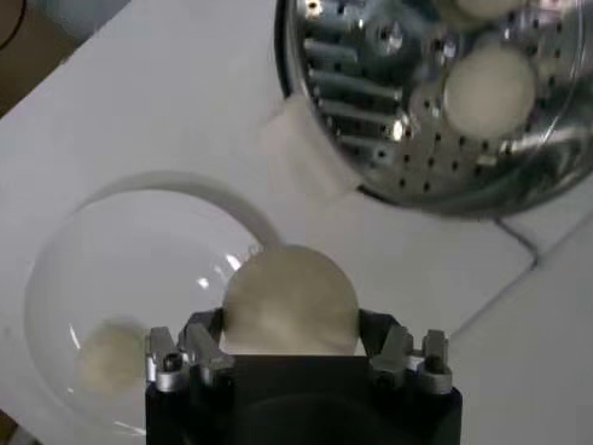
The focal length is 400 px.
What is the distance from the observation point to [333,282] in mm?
236

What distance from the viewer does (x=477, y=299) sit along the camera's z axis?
0.57m

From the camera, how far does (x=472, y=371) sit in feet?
1.89

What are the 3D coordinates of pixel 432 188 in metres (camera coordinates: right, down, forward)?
(0.127, -0.032, 0.380)

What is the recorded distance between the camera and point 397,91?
0.36 m

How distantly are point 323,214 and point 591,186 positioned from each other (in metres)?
0.39

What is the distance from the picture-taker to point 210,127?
18.86 inches

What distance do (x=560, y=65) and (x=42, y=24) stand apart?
1.24m

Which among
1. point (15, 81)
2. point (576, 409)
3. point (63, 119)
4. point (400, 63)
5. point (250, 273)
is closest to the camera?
point (250, 273)

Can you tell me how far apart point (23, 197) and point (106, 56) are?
19.7cm

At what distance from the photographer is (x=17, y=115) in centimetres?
44.2

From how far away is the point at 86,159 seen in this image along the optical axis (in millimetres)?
461

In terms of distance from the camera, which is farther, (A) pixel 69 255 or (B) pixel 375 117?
(A) pixel 69 255

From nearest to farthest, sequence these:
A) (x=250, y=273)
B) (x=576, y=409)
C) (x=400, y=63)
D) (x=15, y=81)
(x=250, y=273) < (x=400, y=63) < (x=576, y=409) < (x=15, y=81)

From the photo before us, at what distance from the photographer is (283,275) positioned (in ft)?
0.76

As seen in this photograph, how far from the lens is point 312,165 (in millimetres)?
506

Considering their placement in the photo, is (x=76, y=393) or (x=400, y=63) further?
(x=76, y=393)

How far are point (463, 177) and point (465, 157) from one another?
1.8cm

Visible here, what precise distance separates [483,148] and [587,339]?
1.333 feet

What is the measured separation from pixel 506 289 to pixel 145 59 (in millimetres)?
569

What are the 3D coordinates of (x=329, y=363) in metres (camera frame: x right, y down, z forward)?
(0.013, 0.058, 0.163)

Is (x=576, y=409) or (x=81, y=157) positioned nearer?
(x=81, y=157)

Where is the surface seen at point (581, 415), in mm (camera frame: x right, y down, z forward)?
(417, 282, 602)
